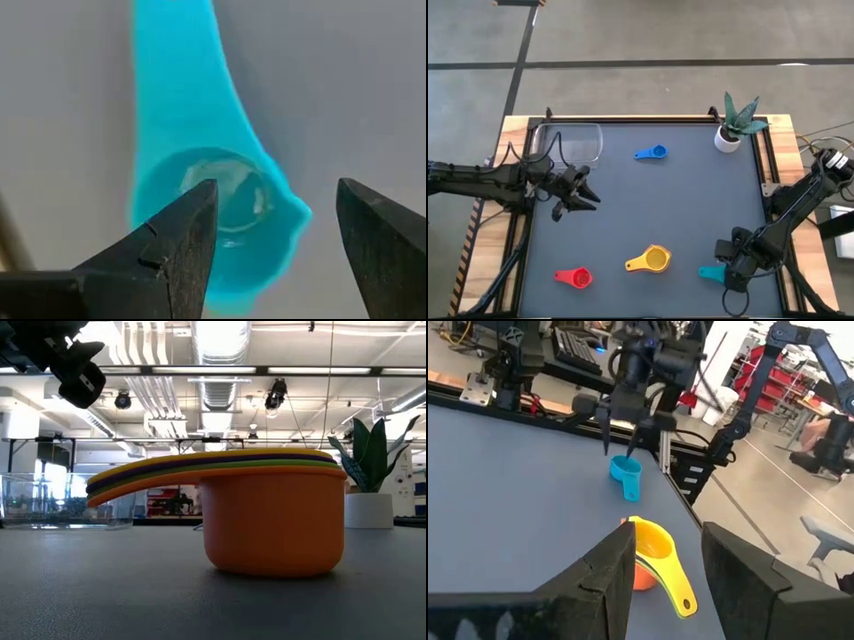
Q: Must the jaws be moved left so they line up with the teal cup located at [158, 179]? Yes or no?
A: Yes
